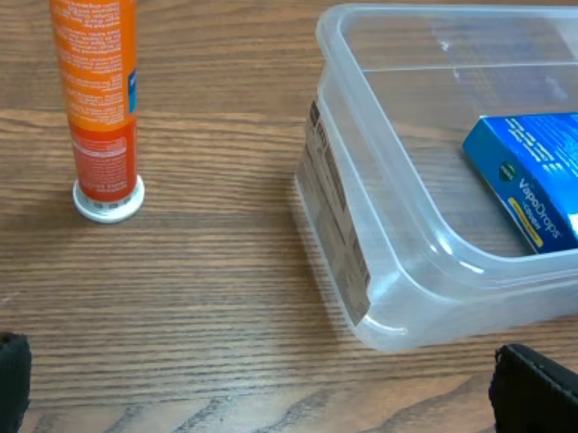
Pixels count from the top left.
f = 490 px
The estimated depth of the container near (434, 271) from the camera is 158mm.
The sideways correction needed to align the end effector with the container near (434, 271) is 58mm to the right.
